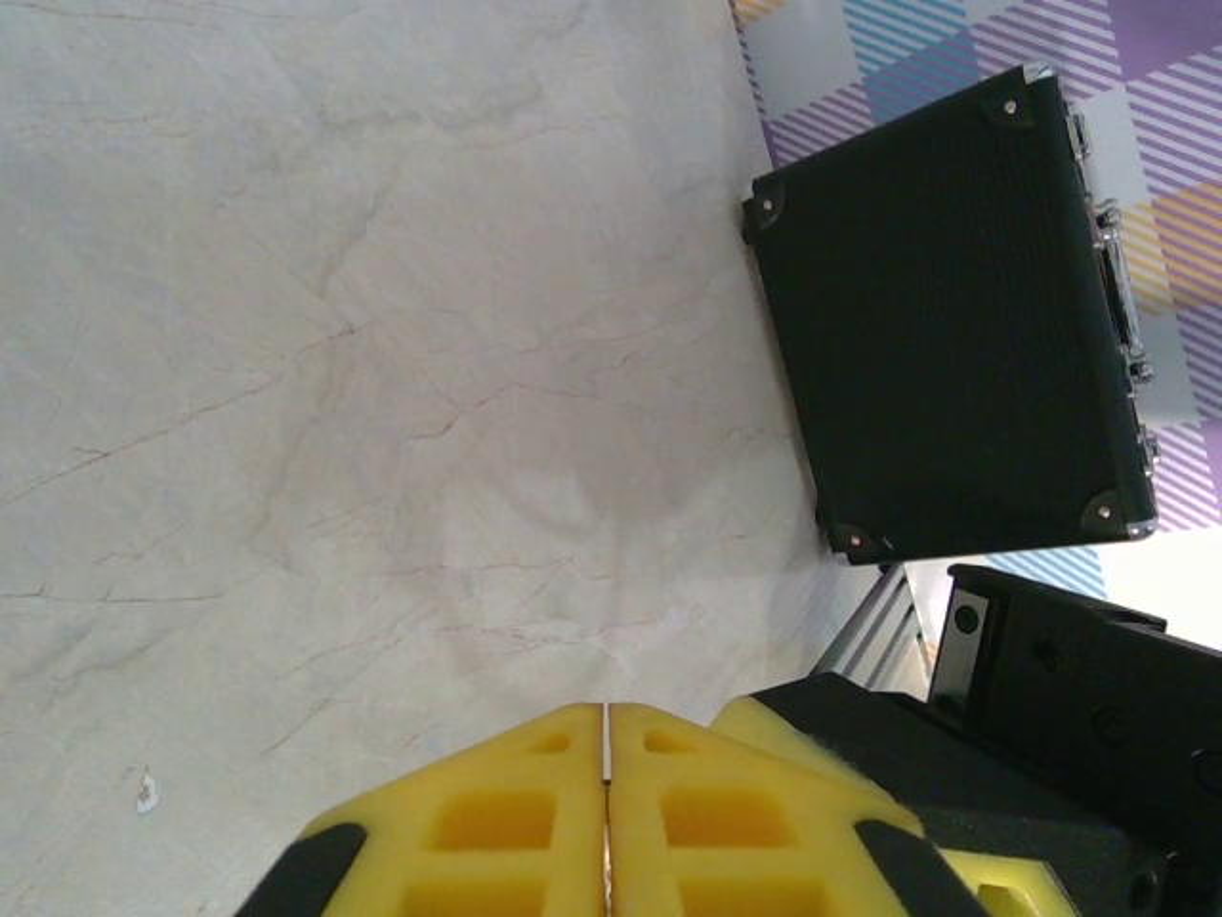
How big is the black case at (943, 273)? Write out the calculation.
Physical span ≈ 28.9 cm
Opposite edges: (904, 117), (1014, 549)
Span in the image = √((1014 − 904)² + (549 − 117)²) = 446 px
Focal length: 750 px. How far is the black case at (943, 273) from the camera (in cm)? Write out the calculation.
Depth = focal length × physical span ÷ span in the image = 750 × 28.9 ÷ 446 = 48.6 cm
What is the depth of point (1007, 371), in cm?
47.1
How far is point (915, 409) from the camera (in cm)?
51.1
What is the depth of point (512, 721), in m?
0.304
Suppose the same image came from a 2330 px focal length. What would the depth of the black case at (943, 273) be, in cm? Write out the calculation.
Depth = focal length × physical span ÷ span in the image = 2330 × 28.9 ÷ 446 = 151.0 cm
